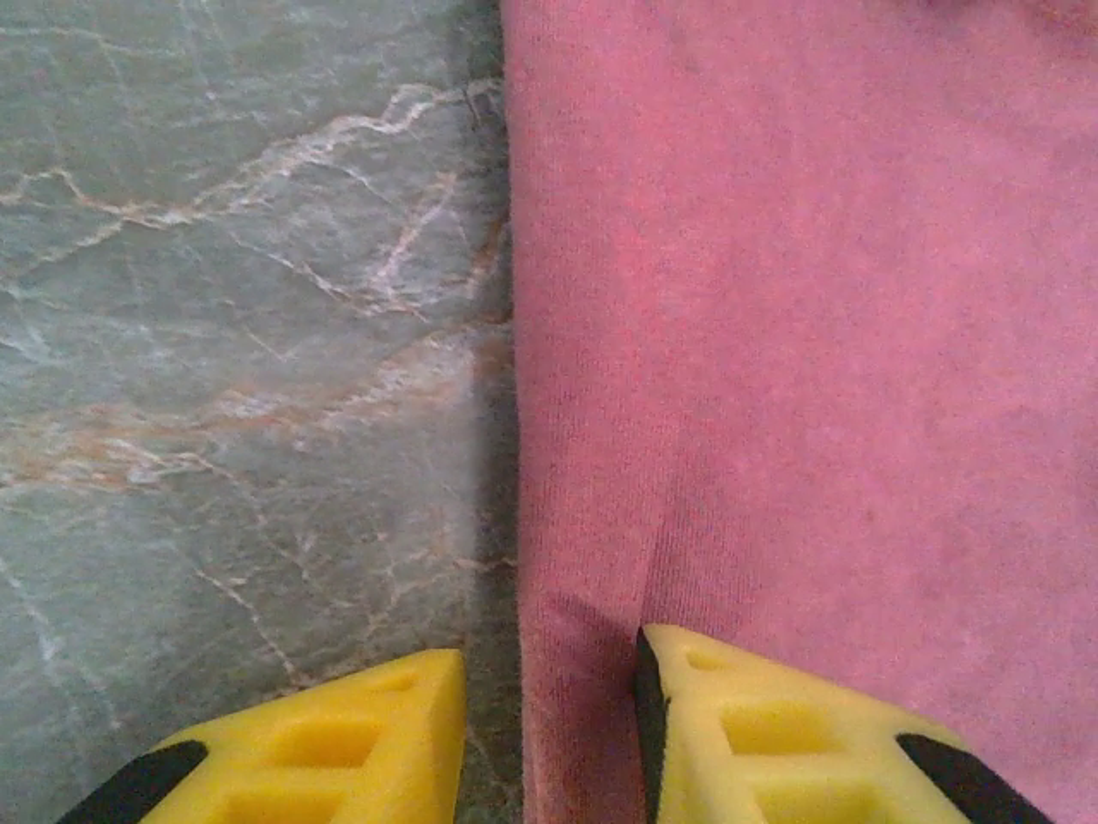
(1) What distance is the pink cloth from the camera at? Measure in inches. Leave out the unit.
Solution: 4.3
